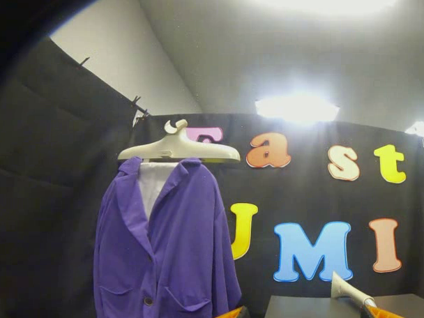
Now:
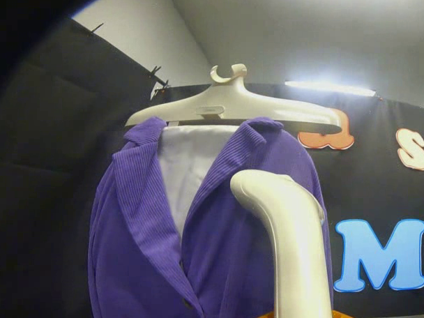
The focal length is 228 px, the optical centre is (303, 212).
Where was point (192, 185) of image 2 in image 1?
[154, 196]
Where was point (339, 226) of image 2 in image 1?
[277, 228]
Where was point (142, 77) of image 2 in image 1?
[126, 106]
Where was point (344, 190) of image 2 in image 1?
[283, 199]
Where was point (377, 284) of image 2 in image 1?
[309, 276]
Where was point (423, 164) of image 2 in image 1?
[353, 175]
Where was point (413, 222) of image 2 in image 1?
[338, 224]
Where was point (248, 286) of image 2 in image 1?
[178, 248]
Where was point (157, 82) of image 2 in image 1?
[138, 110]
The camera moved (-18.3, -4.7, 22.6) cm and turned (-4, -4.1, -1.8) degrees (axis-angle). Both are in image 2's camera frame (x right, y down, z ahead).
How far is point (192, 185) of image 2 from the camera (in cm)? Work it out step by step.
Match in image 1: (154, 196)
Lens distortion: too large to triangulate
Estimated depth ≈ 28.0 cm
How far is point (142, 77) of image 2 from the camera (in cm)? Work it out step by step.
Match in image 1: (126, 106)
Lens distortion: too large to triangulate
Estimated depth ≈ 86.3 cm
